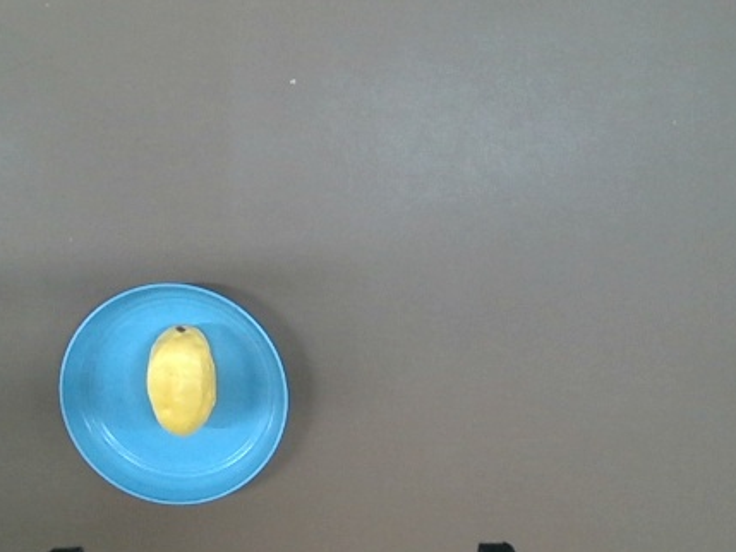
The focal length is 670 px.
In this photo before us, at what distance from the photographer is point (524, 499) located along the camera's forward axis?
59.8 centimetres

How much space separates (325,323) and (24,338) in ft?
0.877

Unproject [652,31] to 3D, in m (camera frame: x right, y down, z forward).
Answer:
(0.227, -0.195, 0.556)

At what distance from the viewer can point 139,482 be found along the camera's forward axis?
56.7 centimetres

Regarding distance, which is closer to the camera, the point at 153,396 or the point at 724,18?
the point at 153,396

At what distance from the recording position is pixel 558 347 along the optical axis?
1.912ft

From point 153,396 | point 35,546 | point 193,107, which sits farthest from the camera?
point 35,546

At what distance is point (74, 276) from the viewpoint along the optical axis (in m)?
0.562

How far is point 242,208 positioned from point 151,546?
1.064 ft

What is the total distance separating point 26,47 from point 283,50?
214mm

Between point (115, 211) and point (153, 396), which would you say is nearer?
point (153, 396)

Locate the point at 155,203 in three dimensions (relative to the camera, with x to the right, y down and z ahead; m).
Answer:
(-0.181, -0.062, 0.558)

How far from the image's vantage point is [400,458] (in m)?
0.590

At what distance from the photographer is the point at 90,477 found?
583 mm

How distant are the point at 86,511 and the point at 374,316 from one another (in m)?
0.323

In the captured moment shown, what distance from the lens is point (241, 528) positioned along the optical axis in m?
0.592

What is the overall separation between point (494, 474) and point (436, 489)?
5.4cm

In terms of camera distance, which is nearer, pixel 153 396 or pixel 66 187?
pixel 153 396

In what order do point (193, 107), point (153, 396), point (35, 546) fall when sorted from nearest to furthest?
point (153, 396) < point (193, 107) < point (35, 546)

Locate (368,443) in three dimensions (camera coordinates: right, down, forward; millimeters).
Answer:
(-1, 150, 587)

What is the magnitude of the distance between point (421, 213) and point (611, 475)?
0.955ft

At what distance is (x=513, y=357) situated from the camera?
1.911 feet

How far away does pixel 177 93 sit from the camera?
0.549 m
